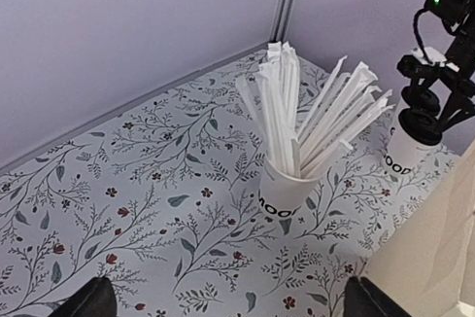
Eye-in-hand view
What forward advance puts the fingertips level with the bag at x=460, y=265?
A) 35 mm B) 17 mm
A) 35 mm
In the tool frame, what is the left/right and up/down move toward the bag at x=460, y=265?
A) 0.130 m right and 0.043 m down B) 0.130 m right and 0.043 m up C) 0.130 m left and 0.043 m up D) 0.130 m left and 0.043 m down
A) 0.130 m right and 0.043 m down
